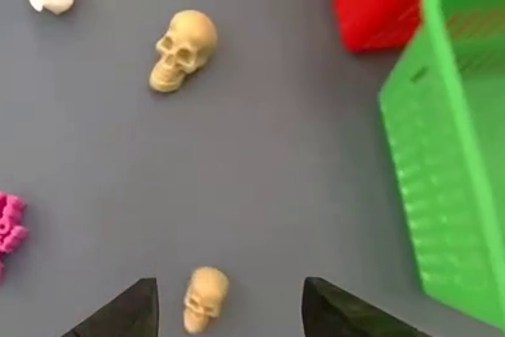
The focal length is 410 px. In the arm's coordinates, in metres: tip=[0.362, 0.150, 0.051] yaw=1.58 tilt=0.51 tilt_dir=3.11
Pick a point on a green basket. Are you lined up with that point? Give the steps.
Green basket: at (492, 93)
Spot straight below the gripper: (220, 297)
Gap right in the image: about 0.124 m
Gap up in the image: about 0.091 m
Image right, in the arm's axes = (cos(yaw), sin(yaw)) = (cos(1.58), sin(1.58)) = (-0.009, 1.000)
Image up, in the arm's axes = (-sin(yaw), cos(yaw)) = (-1.000, -0.009)
Move = gap right * image right + gap up * image up = 0.124 * (-0.009, 1.000) + 0.091 * (-1.000, -0.009) = (-0.092, 0.123) m
New position = tip + move = (0.362, 0.150) + (-0.092, 0.123) = (0.270, 0.273) m
Distance to move = sqrt((-0.092)^2 + 0.123^2) = 0.154 m
Lined up (within 0.02 m)? 0.154 >= 0.02, so no
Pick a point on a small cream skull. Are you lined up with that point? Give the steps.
Small cream skull: at (187, 45)
Spot straight below the gripper: (220, 297)
Gap right in the image: about -0.013 m
Gap up in the image: about 0.096 m
Image right, in the arm's axes = (cos(yaw), sin(yaw)) = (cos(1.58), sin(1.58)) = (-0.009, 1.000)
Image up, in the arm's axes = (-sin(yaw), cos(yaw)) = (-1.000, -0.009)
Move = gap right * image right + gap up * image up = -0.013 * (-0.009, 1.000) + 0.096 * (-1.000, -0.009) = (-0.096, -0.014) m
New position = tip + move = (0.362, 0.150) + (-0.096, -0.014) = (0.266, 0.136) m
Distance to move = sqrt((-0.096)^2 + (-0.014)^2) = 0.097 m
Lined up (within 0.02 m)? 0.097 >= 0.02, so no
